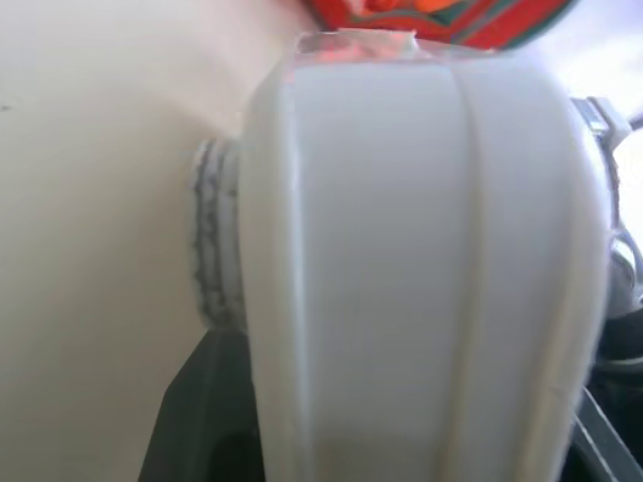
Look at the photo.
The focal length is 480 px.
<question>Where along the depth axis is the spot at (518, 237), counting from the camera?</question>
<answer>58 mm</answer>
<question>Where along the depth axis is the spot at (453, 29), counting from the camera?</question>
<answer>431 mm</answer>
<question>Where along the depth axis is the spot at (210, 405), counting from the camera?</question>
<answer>63 mm</answer>
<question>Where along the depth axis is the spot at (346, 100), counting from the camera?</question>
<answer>61 mm</answer>
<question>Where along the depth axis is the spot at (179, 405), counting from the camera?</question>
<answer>64 mm</answer>
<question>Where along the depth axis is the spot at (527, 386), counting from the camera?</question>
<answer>62 mm</answer>
